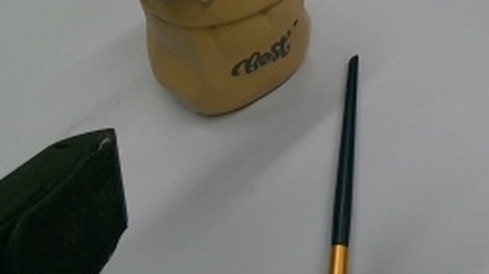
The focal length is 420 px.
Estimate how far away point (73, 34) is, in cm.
25.4
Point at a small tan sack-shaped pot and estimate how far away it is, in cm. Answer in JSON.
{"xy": [226, 24], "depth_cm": 17.1}
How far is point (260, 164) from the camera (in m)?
0.20
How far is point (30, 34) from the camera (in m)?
0.26
